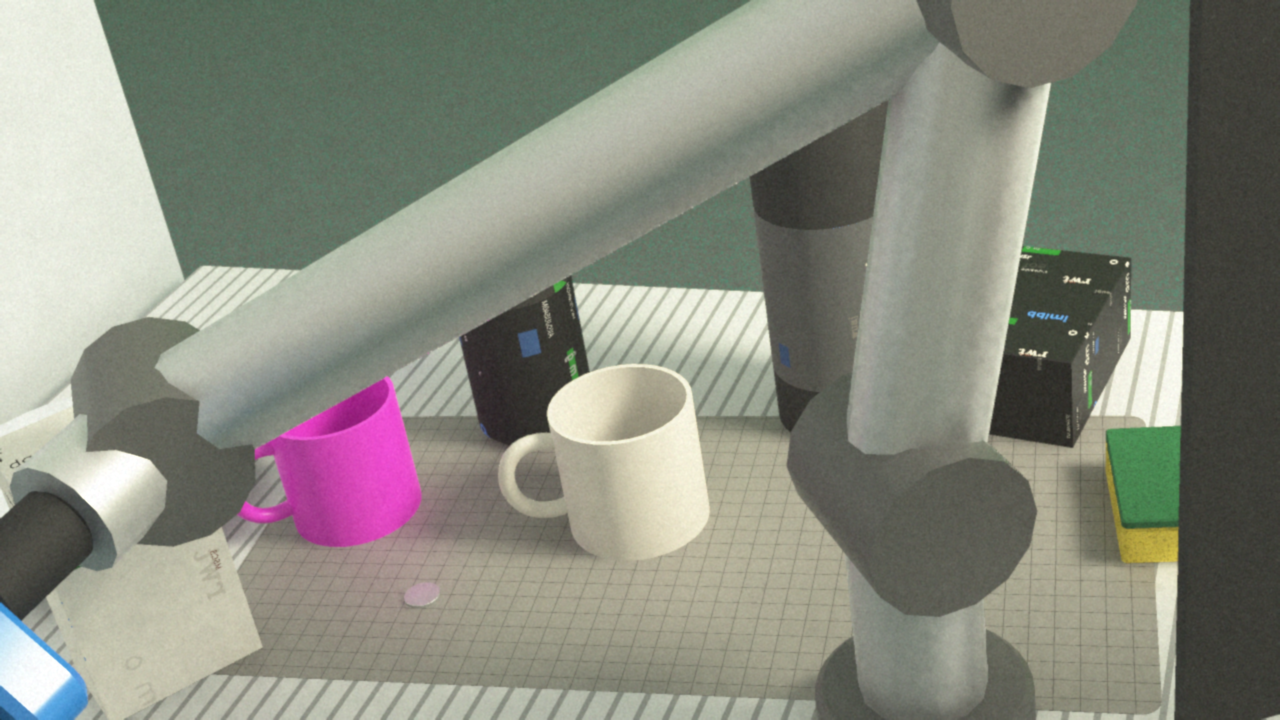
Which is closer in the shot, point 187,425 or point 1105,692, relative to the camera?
point 187,425

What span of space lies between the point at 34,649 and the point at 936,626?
400 millimetres

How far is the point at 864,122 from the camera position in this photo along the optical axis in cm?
96.6

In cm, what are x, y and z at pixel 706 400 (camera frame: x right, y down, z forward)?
(4.5, 2.8, 114.1)

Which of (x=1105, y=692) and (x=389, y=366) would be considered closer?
(x=389, y=366)

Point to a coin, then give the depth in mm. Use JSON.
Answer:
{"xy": [422, 595], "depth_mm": 999}

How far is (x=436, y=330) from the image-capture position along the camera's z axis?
748 millimetres

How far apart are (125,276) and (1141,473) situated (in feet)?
2.81

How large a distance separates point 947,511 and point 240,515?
0.50 metres

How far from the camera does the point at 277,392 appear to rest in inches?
30.40

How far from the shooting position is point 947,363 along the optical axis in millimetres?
703

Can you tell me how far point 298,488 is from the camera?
1041mm

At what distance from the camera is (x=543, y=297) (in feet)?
3.50

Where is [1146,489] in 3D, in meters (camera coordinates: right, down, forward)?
(0.283, 0.072, 0.937)

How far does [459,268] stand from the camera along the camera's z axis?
28.59 inches

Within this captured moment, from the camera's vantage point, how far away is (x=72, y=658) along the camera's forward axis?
0.98 m

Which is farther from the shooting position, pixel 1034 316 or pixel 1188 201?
pixel 1034 316

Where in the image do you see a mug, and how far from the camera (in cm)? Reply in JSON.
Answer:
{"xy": [621, 478], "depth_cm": 97.0}

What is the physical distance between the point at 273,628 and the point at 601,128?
0.44 meters
